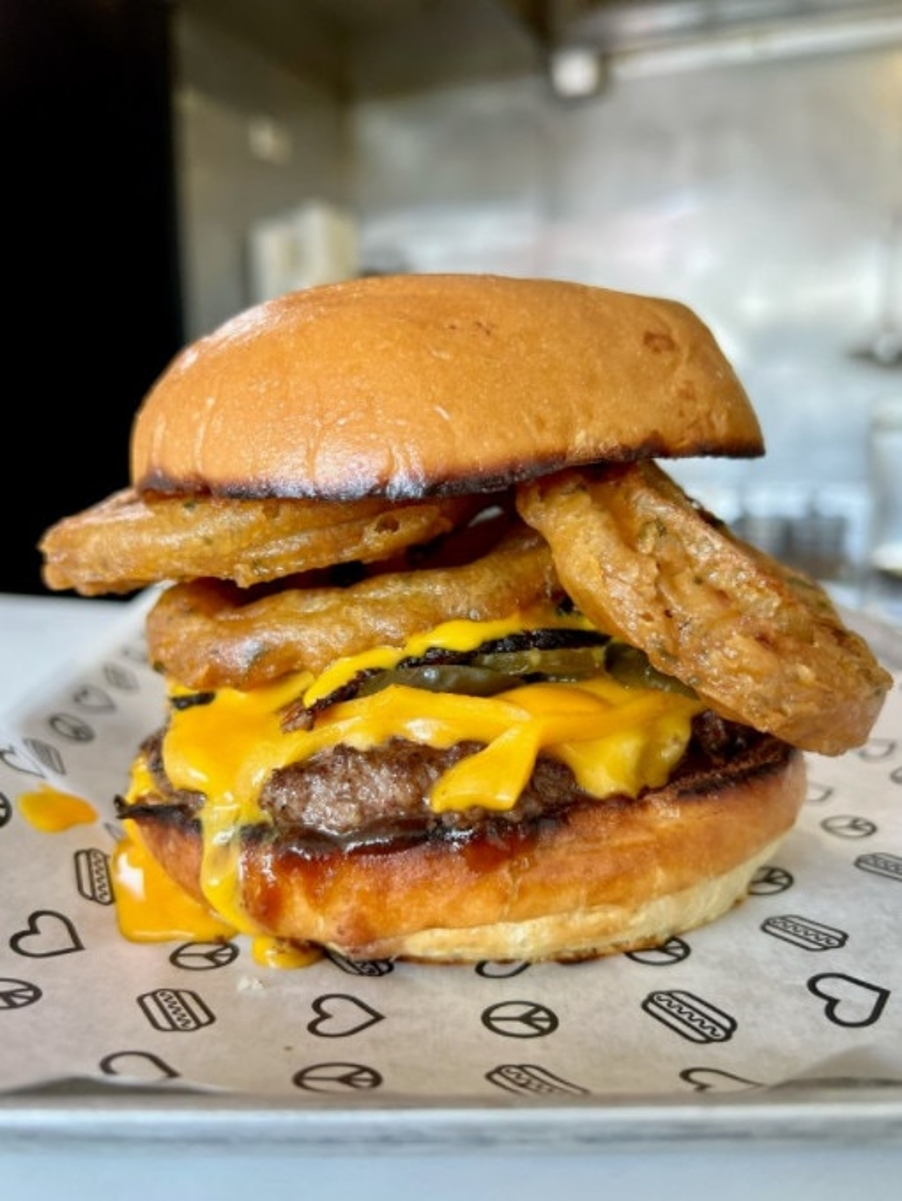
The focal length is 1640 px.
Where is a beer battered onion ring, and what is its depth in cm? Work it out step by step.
Pixel: (232, 538)
Edges: (45, 552), (483, 503)
Apparent span = sqrt((483 - 45)^2 + (552 - 503)^2) = 441 px
Physical span ≈ 7.7 cm
Depth = focal length * physical span / apparent span = 1640 * 7.7 / 441 = 28.6 cm
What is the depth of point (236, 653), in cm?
28.8
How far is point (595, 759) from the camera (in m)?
0.279
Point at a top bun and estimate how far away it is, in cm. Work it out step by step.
Pixel: (434, 391)
Edges: (137, 418), (731, 370)
Apparent span = sqrt((731 - 137)^2 + (418 - 370)^2) = 596 px
Physical span ≈ 9.9 cm
Depth = focal length * physical span / apparent span = 1640 * 9.9 / 596 = 27.2 cm
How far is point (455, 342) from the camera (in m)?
0.270
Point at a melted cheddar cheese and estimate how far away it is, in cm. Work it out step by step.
Pixel: (443, 720)
Edges: (135, 773), (697, 704)
Apparent span = sqrt((697 - 135)^2 + (773 - 704)^2) = 566 px
Physical span ≈ 9.7 cm
Depth = focal length * physical span / apparent span = 1640 * 9.7 / 566 = 28.1 cm
